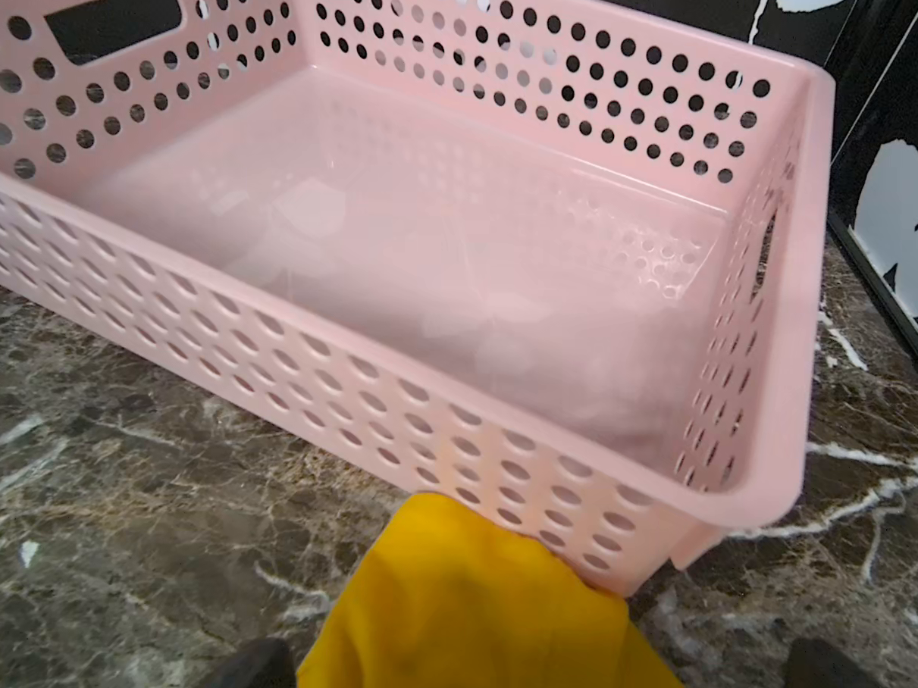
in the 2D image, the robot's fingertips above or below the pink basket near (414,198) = below
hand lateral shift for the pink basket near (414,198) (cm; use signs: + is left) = 6.6
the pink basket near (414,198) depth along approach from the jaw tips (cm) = 22.3
